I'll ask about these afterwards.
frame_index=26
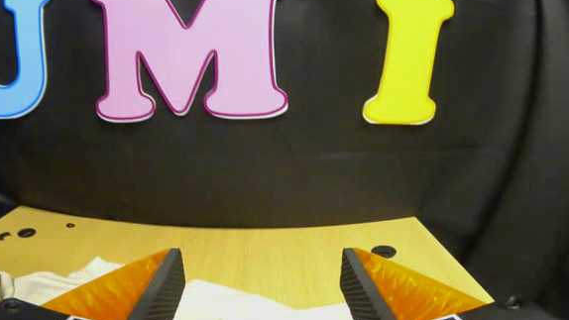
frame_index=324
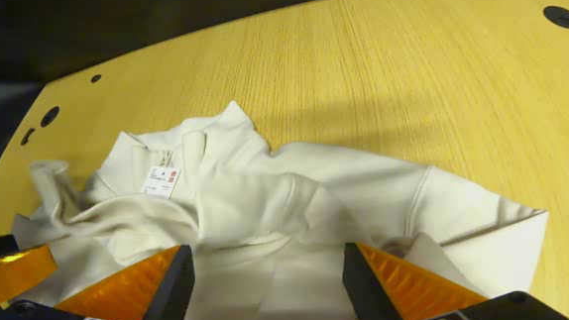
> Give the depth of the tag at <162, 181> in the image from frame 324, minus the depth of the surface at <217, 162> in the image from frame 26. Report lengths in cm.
-32.2 cm
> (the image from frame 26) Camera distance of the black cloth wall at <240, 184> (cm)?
66.2 cm
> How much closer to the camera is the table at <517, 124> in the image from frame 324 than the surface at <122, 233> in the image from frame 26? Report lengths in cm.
45.4 cm
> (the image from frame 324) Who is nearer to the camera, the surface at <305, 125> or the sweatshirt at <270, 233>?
the sweatshirt at <270, 233>
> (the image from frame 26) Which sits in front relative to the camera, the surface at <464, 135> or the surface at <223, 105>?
the surface at <223, 105>
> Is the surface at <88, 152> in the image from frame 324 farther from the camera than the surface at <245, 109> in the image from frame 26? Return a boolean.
false
